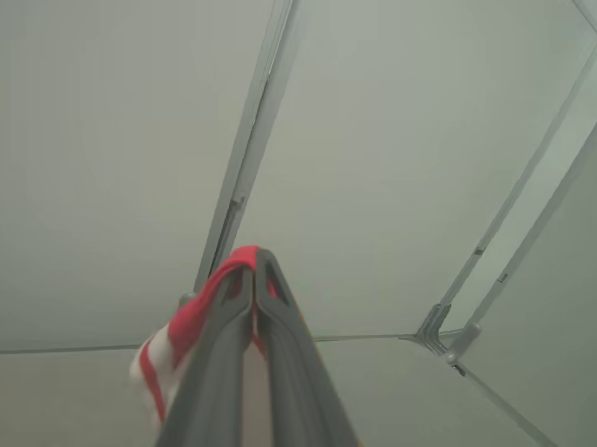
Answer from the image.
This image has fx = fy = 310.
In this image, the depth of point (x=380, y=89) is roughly 27.5 inches.
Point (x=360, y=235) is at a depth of 35.8 inches.
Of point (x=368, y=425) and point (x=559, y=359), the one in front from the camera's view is point (x=368, y=425).
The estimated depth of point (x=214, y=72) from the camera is 20.3 inches.
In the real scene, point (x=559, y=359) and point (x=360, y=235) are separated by 27.3 inches, point to point.
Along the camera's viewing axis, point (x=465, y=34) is 29.0 inches out.
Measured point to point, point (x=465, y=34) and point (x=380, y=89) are 9.9 inches apart.
